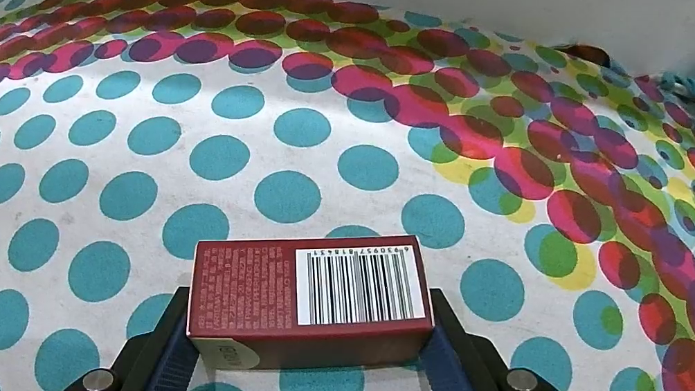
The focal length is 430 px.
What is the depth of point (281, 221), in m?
0.15
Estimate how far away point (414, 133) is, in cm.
18.4
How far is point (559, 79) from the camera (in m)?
0.22
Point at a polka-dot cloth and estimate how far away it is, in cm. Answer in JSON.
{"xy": [100, 131], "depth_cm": 18.2}
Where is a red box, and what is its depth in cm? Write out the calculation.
Location: (269, 303)
Edges: (189, 306), (428, 300)
Apparent span = sqrt((428 - 189)**2 + (306 - 300)**2) = 239 px
Physical span ~ 6.2 cm
Distance from the camera = focal length * physical span / apparent span = 430 * 6.2 / 239 = 11.2 cm
